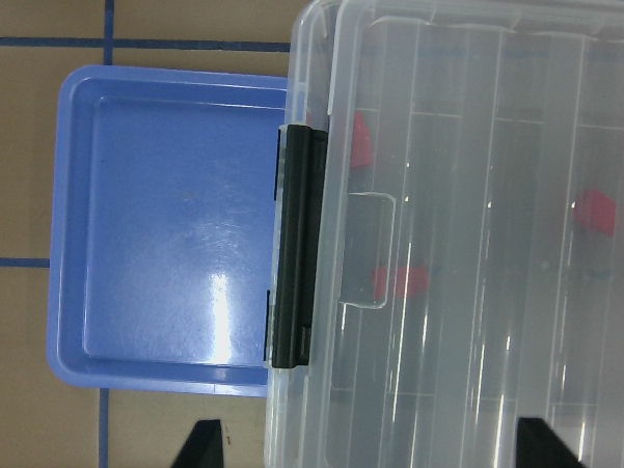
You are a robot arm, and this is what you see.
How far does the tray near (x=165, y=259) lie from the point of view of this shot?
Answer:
20 inches.
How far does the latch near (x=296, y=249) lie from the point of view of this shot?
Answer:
14 inches.
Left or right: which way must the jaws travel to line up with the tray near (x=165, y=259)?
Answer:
Left.
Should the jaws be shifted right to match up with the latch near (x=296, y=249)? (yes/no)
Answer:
No.
